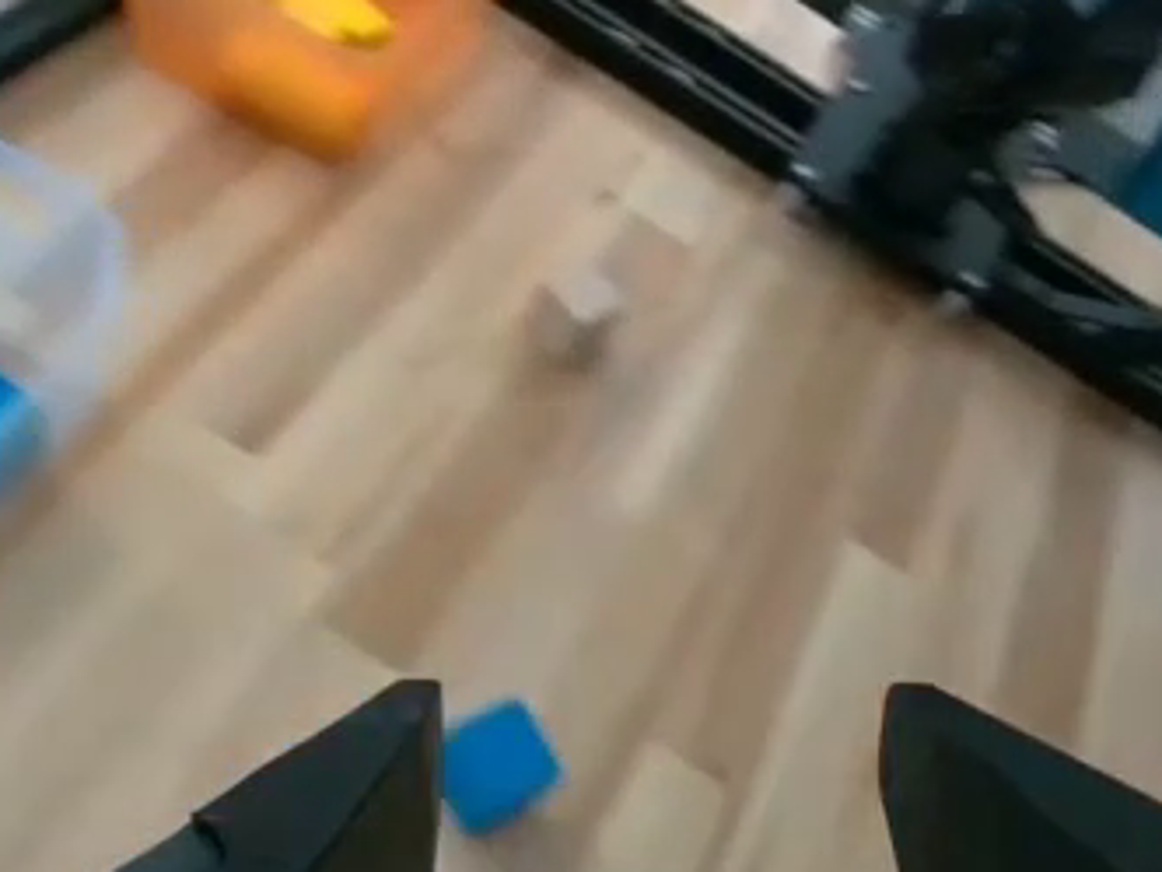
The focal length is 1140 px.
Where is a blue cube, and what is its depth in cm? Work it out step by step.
Pixel: (505, 772)
Endpoints: (470, 717), (519, 815)
Size in the image = sqrt((519 - 470)^2 + (815 - 717)^2) = 110 px
Physical size ≈ 3.5 cm
Depth = focal length * physical size / size in the image = 1140 * 3.5 / 110 = 36.3 cm
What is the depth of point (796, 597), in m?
0.486
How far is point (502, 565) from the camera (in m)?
0.442
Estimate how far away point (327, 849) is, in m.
0.071
